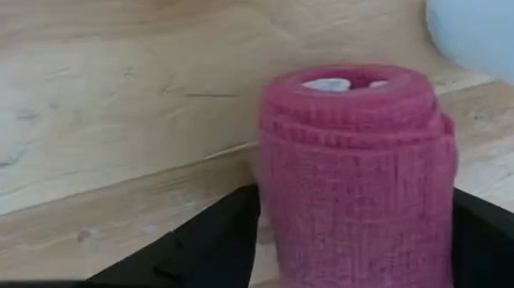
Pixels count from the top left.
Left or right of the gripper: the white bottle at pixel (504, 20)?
Looks like right.

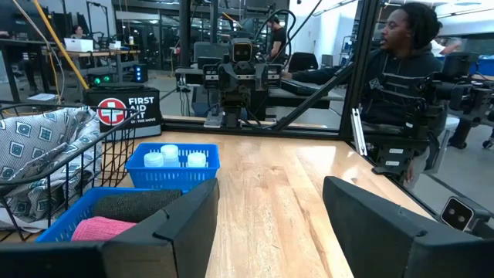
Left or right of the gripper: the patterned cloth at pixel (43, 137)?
Looks like left.

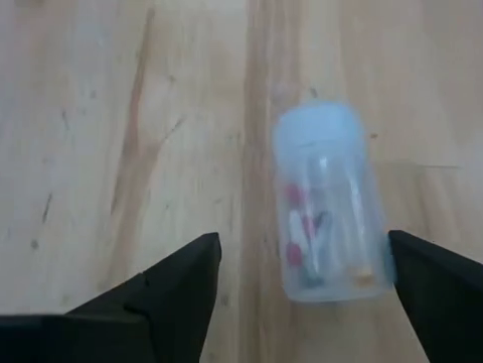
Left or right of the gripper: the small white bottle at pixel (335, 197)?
Looks like right.

